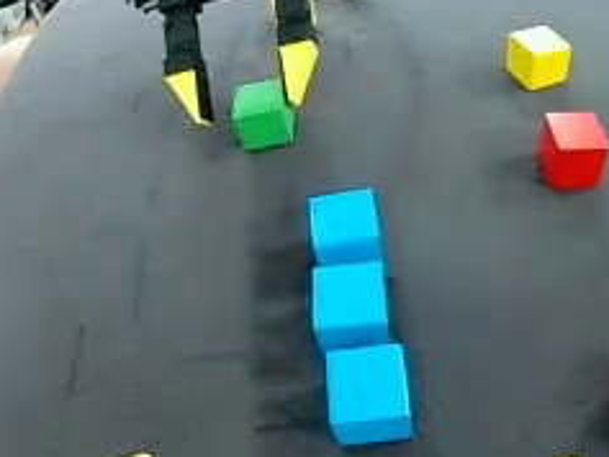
Input: Tell me if the blue cube located at (368, 399) would slide into a 1 cm opening without touching the sides. (yes/no)
Output: No
Input: Which is the more distant of the yellow cube located at (540, 57) and the blue cube located at (368, 399)?
Output: The yellow cube
Input: depth from camera for the red cube located at (574, 152)
Output: Approximately 25.9 cm
